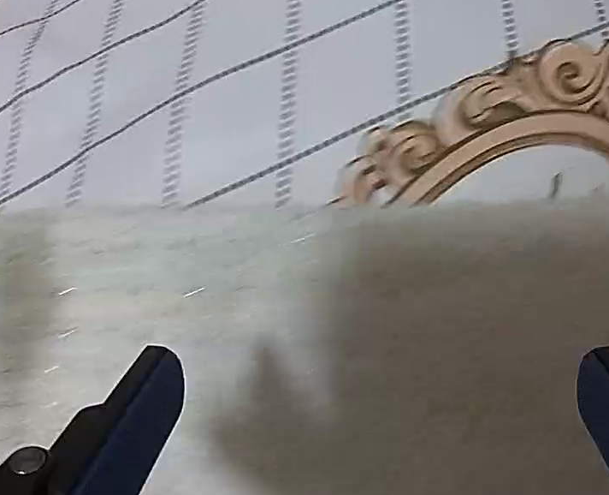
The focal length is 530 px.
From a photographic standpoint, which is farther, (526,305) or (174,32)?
(174,32)

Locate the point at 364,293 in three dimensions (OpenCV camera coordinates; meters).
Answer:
(0.023, 0.018, 0.202)

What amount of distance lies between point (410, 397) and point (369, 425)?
19mm

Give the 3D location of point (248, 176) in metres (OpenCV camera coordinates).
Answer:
(-0.025, -0.031, 0.232)

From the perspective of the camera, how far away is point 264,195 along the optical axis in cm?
22.8

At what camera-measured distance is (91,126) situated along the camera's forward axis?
255mm

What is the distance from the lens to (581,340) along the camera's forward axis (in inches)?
7.33

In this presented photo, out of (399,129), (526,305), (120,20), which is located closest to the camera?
(526,305)

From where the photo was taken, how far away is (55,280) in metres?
0.24

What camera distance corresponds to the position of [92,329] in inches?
8.82

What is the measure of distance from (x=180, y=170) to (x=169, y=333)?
0.08 meters

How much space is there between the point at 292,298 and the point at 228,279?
0.094ft

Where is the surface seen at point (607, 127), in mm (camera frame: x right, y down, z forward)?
(141, -55, 210)

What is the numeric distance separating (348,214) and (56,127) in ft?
0.56

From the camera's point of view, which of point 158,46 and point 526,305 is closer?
point 526,305

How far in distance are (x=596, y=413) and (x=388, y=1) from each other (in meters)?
0.22

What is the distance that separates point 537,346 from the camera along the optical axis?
0.19m

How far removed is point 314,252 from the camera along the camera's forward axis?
210 mm

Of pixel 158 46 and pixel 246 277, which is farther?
pixel 158 46

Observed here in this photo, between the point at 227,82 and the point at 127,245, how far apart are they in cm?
9.2

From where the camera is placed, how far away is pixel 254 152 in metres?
0.23

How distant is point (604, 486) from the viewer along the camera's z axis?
17.5cm

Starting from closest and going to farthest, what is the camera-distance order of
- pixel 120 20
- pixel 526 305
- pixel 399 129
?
pixel 526 305 → pixel 399 129 → pixel 120 20
